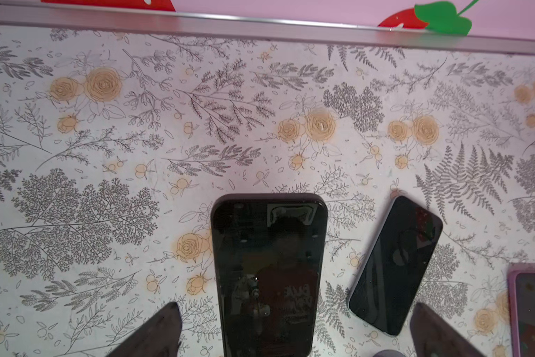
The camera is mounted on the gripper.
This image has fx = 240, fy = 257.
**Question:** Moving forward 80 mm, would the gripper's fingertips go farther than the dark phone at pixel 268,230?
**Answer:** Yes

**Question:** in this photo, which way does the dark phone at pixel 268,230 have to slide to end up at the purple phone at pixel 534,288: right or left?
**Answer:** right

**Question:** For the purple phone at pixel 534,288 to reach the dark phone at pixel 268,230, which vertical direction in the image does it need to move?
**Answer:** up

